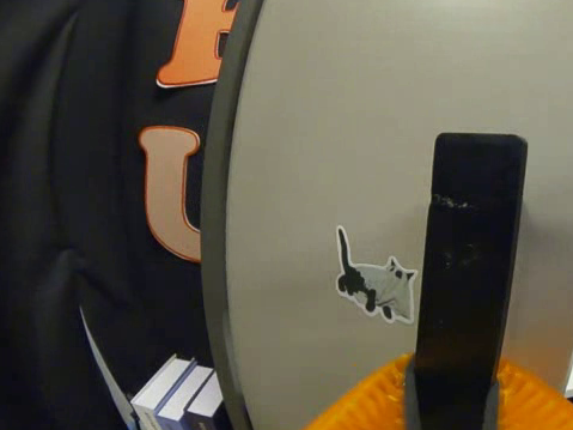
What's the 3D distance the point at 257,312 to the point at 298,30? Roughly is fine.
12 cm.
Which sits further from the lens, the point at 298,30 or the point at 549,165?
The point at 298,30.
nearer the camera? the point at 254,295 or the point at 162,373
The point at 254,295.
